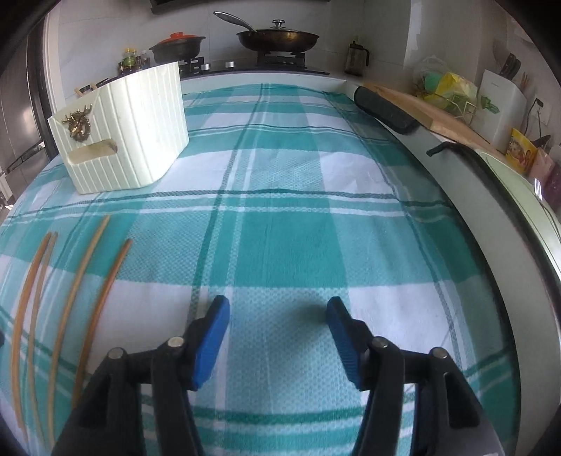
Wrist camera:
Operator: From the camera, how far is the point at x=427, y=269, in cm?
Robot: about 14.2 centimetres
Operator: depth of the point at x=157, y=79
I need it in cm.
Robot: about 14.7 centimetres
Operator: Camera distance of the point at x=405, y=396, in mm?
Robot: about 85 millimetres
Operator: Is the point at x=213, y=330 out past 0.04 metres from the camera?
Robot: yes
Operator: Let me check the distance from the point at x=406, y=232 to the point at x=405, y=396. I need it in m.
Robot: about 0.135 metres
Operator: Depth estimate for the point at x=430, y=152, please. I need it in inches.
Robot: about 7.4 inches
